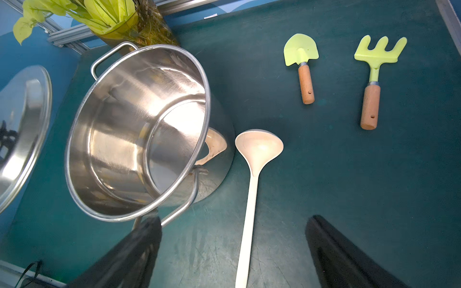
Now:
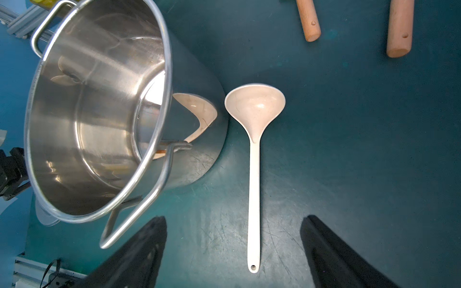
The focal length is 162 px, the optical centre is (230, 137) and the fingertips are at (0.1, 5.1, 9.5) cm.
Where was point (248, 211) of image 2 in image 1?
[241, 237]
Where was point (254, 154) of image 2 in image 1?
[253, 186]
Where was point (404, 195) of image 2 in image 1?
[369, 239]
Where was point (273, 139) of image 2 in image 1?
[269, 175]
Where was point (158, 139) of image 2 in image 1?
[192, 163]
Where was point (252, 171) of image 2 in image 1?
[250, 200]
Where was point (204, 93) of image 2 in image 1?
[220, 128]
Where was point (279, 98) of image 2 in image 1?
[278, 143]
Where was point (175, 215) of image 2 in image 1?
[172, 231]
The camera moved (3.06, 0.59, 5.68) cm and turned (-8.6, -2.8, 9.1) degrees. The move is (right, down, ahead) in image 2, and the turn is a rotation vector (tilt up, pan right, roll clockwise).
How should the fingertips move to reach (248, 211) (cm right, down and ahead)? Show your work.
In image 1: (241, 237)
Lens distortion: small, but non-square pixels can throw off triangulation
Depth by eye ≈ 27.5 cm
Right of the camera ≈ 3.1 cm
Down from the camera ≈ 11.9 cm
From the fingertips = (right, down, depth) − fingertips = (3.1, 11.9, 27.5) − (0.1, 5.1, 9.5) = (3.0, 6.8, 18.0) cm
Would closing now pinch that exact spot? no
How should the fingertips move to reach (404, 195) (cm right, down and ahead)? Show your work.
In image 1: (369, 239)
Lens distortion: small
Without the rotation = (369, 239) rotated by (8.6, 2.8, -9.1) degrees = (385, 189)
Shift in x = 385 − 404 = -19 px
Pixels from centre = 385 − 230 = 155 px
Depth = (focal length × move right − pixels from centre × move ahead) ÷ shift = (162 × 3.06 − 155 × 5.68) ÷ (-19) = (495.72 − 880.4) ÷ (-19) = -384.68 ÷ (-19) = 20.2 cm
Right of the camera ≈ 21.8 cm
Down from the camera ≈ 6.9 cm
From the fingertips = (right, down, depth) − fingertips = (21.8, 6.9, 20.2) − (0.1, 5.1, 9.5) = (21.7, 1.8, 10.7) cm
Would closing now pinch that exact spot? no
